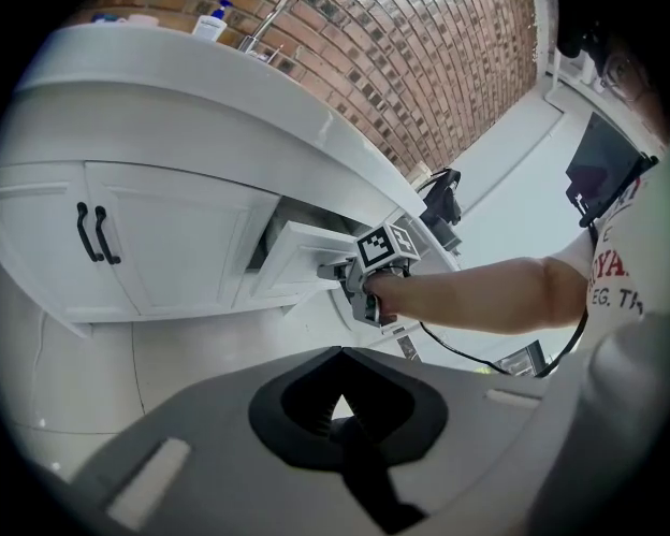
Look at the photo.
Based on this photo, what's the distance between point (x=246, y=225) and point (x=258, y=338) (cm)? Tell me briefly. 56.8 cm or so.
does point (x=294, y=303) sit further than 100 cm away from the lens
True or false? False
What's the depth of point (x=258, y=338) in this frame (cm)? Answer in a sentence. It's about 64.4 cm away.
